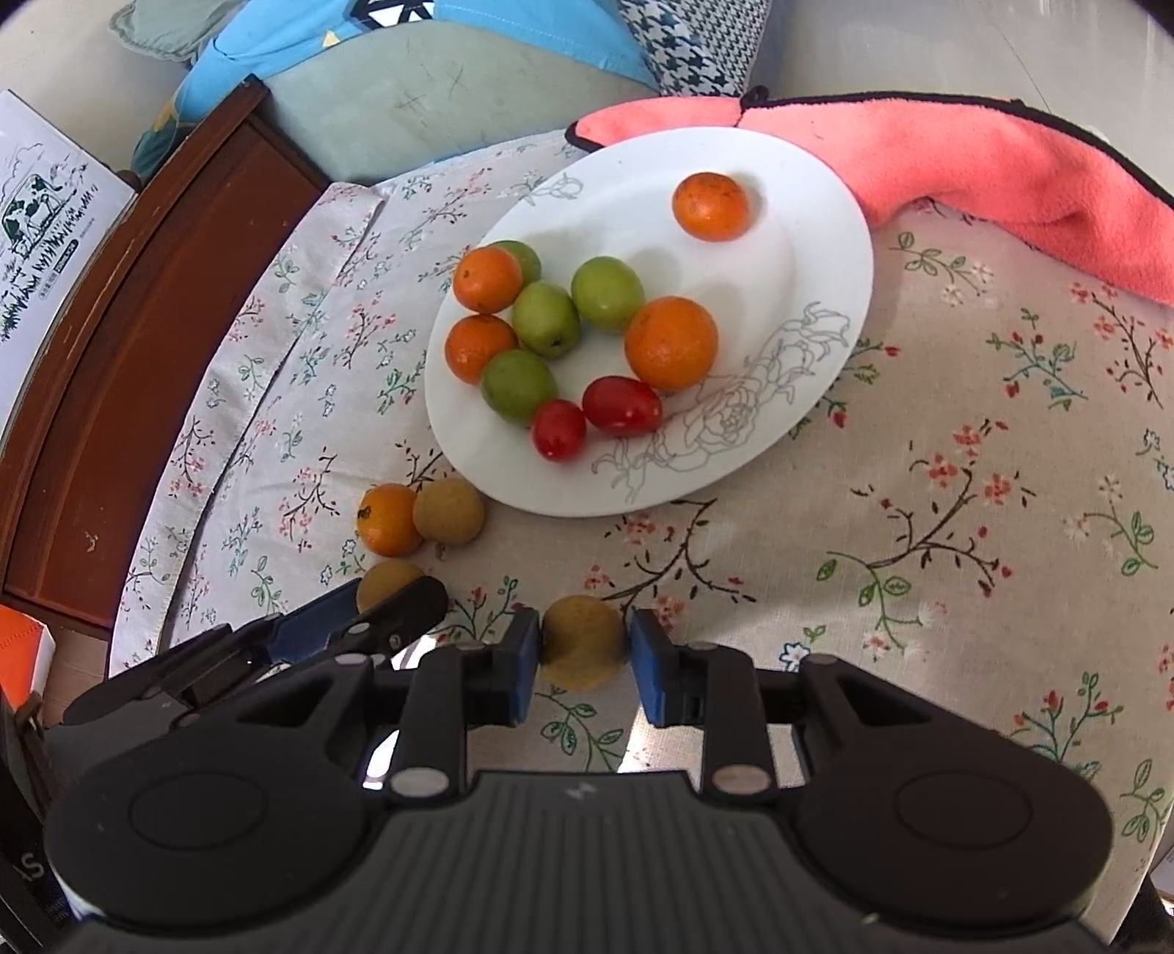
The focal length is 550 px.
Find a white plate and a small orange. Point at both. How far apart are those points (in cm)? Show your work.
White plate: pixel (789, 289), depth ≈ 17.9 cm
Small orange: pixel (670, 339), depth ≈ 16.9 cm
Offset across the image ≈ 5.3 cm
Depth offset = 17.9 − 16.9 = 1.0 cm
Total distance = √(offset across the image² + depth offset²) = √(5.3² + 1.0²) = 5.4 cm
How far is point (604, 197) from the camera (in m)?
0.248
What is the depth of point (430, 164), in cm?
38.5
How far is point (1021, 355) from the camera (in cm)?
14.4
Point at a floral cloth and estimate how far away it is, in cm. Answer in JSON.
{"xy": [963, 525], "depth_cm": 13.8}
